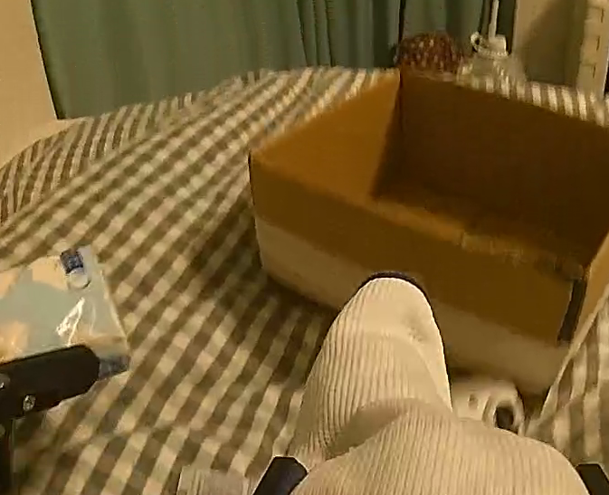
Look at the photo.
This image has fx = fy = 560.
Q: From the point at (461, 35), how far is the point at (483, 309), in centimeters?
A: Best guess: 234.6 centimeters.
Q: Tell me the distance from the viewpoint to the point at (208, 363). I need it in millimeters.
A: I'd say 339 millimeters.
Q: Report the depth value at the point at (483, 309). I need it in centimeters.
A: I'd say 27.9 centimeters.
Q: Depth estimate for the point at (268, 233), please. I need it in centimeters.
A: Roughly 36.9 centimeters.
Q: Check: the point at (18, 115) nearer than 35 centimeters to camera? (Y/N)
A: N
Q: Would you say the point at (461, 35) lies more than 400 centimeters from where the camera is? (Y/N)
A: N
